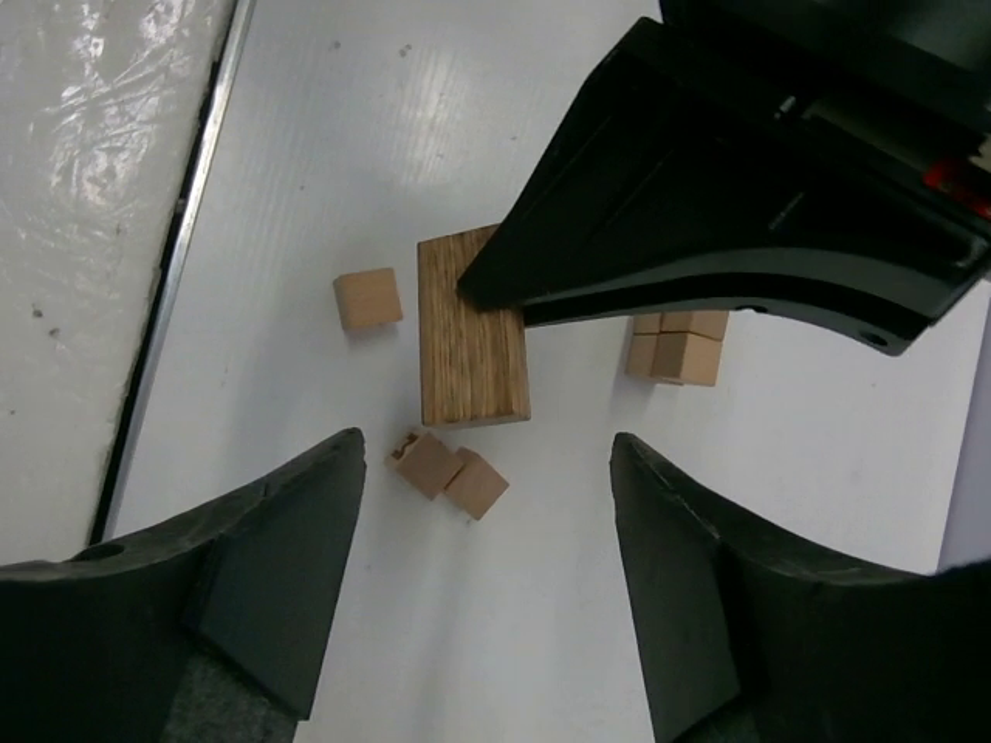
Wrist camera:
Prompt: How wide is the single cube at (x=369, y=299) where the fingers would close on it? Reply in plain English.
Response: Maybe 3.2 cm.

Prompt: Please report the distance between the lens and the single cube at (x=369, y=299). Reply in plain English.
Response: 33.2 cm from the camera.

